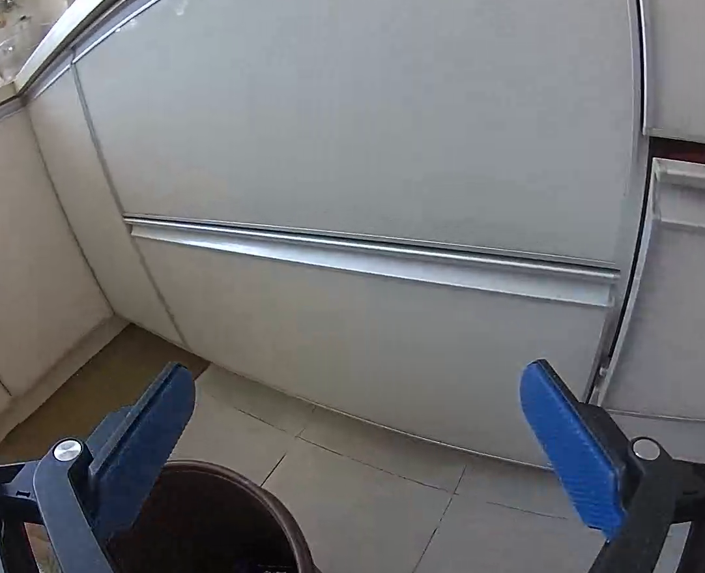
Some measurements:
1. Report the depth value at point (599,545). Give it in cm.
40.5 cm
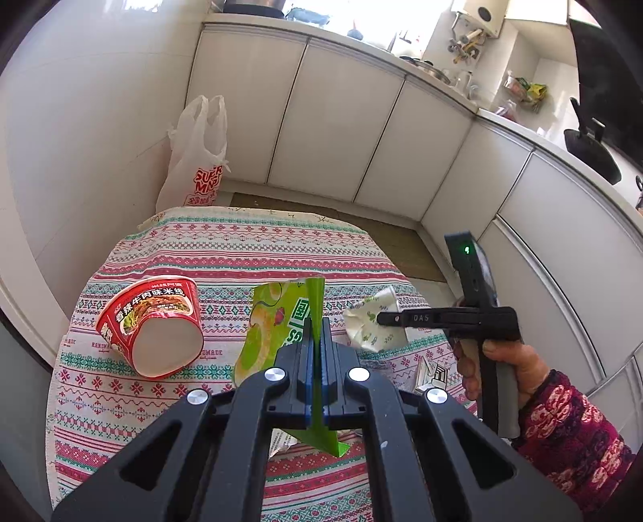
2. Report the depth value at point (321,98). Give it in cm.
78.7 cm
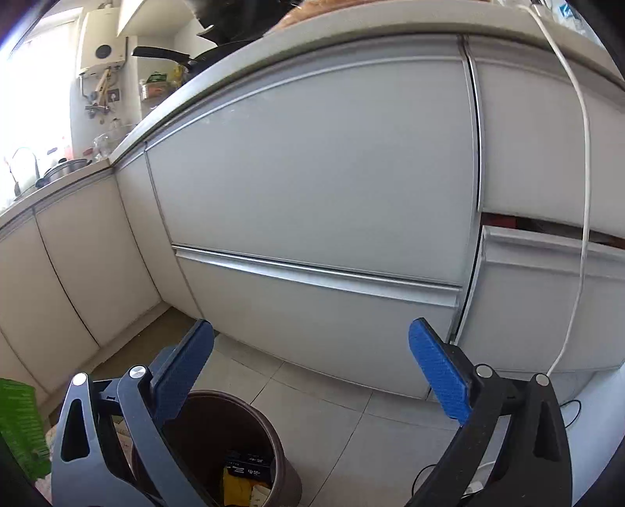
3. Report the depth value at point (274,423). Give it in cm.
52.1 cm
